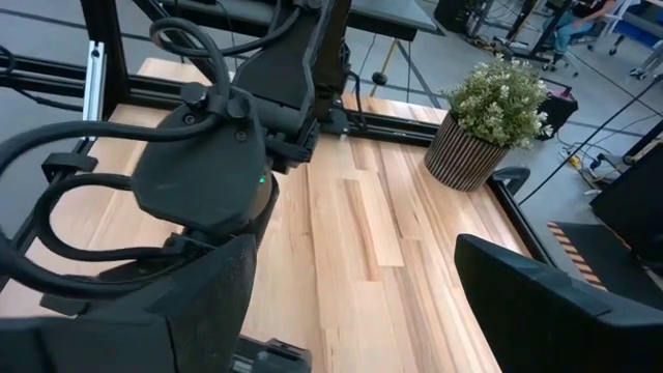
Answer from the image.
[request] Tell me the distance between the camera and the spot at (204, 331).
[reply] It's 0.071 metres away.
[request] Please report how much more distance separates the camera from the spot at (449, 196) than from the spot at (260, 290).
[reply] 0.234 metres behind.
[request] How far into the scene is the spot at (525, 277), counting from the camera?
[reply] It's 0.075 metres away.
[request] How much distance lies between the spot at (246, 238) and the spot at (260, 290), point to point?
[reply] They're about 0.334 metres apart.
